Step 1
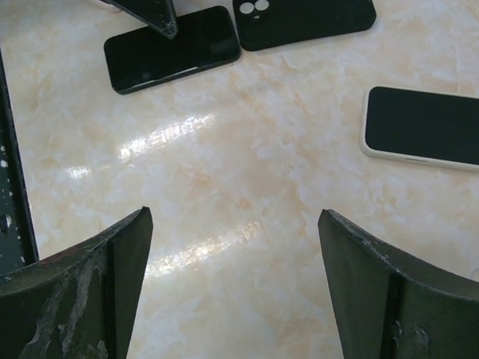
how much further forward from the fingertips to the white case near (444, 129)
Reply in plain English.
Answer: Estimated 6.3 inches.
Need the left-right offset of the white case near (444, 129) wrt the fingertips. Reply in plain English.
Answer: Estimate: 7.7 inches to the right.
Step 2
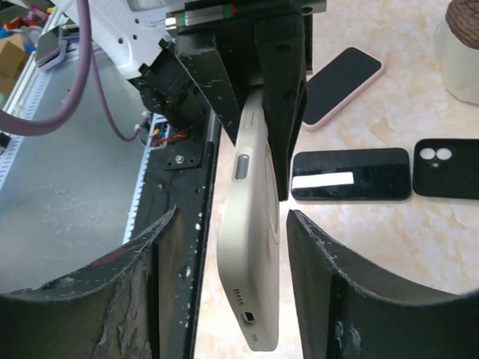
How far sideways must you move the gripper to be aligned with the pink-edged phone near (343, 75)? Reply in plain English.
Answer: That's 6.1 inches to the right.
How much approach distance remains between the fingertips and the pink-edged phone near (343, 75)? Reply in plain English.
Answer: Still 14.4 inches.
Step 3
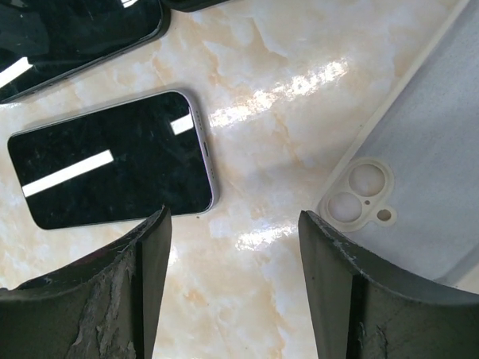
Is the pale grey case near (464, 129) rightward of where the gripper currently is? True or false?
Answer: true
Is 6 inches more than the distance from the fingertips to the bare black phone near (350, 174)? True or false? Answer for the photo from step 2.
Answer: false
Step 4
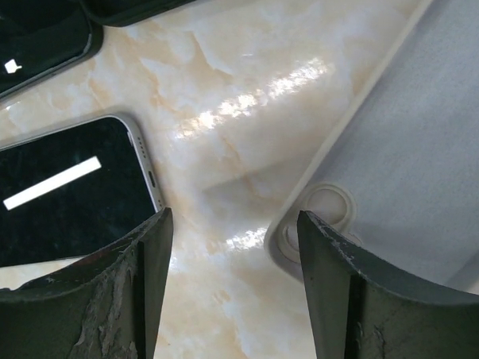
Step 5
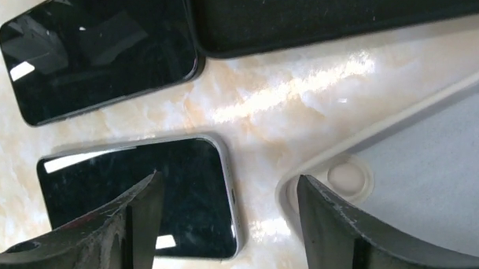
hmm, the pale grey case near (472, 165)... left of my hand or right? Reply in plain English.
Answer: From what I can see, right.
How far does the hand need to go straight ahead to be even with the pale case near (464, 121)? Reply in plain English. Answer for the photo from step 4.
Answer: Around 0.5 inches to go.
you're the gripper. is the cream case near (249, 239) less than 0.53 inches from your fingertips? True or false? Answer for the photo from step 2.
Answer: false
